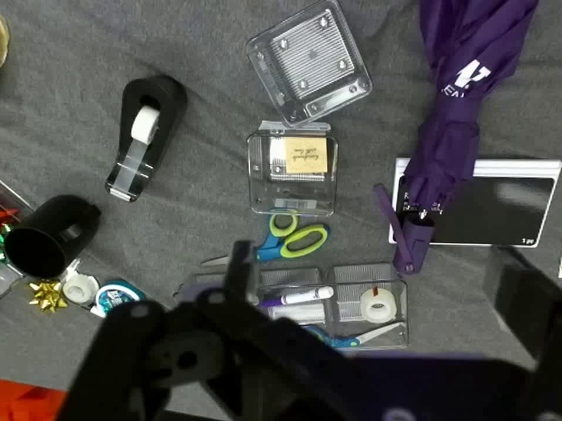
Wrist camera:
> From this vantage point, how far off is the point at 260,368?
approximately 9.1 cm
> Could you tell me how far apart the point at 315,324 and the point at 22,109 really are?
approximately 49.5 cm
> Straight-line distance, the point at 260,368 to the point at 13,219?
approximately 67.8 cm
> Is the point at 22,109 in front of the point at 107,268, as seen from the camera? Reply YES or NO.
YES
> How far off is the point at 360,183 from whoever took this picture?
approximately 55.1 cm
> Which one is more in the foreground, the point at 468,40 or the point at 13,219?
the point at 468,40
